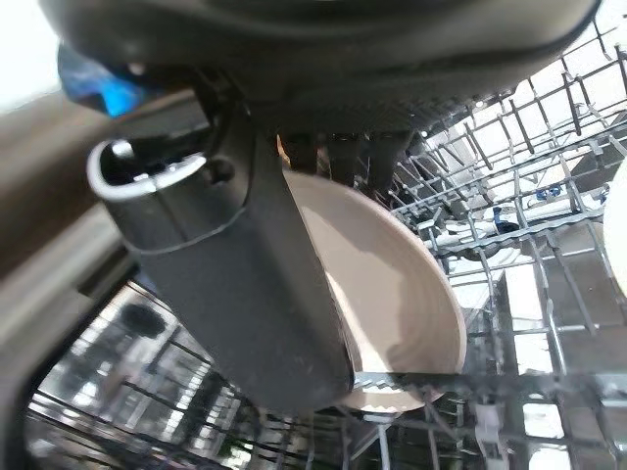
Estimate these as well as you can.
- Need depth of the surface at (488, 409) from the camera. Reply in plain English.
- The depth of the surface at (488, 409) is 4.5 in.
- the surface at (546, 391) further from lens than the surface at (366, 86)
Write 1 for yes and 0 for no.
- 1
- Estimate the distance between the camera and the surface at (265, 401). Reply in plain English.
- The estimated depth of the surface at (265, 401) from the camera is 4.3 in.
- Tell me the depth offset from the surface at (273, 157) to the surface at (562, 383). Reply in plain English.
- Seen from the camera, the surface at (562, 383) lies further off than the surface at (273, 157) by about 1.3 in.
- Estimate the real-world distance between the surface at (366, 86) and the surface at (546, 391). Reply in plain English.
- The surface at (366, 86) and the surface at (546, 391) are 4.0 in apart.
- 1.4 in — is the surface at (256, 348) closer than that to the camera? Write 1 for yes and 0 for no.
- 0
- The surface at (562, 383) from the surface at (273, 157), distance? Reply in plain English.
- The distance from the surface at (562, 383) to the surface at (273, 157) is 3.9 in.
